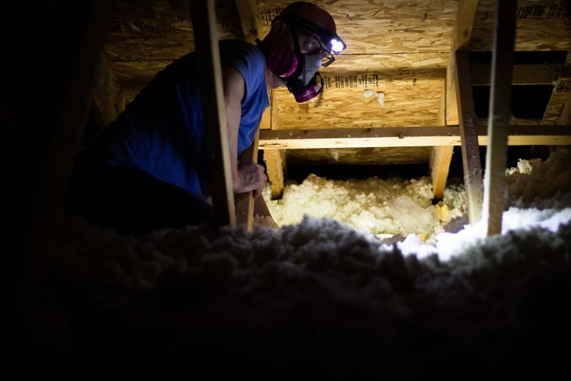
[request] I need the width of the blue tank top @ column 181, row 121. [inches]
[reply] 16.5 in
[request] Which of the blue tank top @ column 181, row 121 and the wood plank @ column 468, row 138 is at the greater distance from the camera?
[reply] the wood plank
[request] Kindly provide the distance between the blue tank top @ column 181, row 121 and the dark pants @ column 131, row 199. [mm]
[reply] 325 mm
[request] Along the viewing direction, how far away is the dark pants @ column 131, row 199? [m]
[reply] 1.550 m
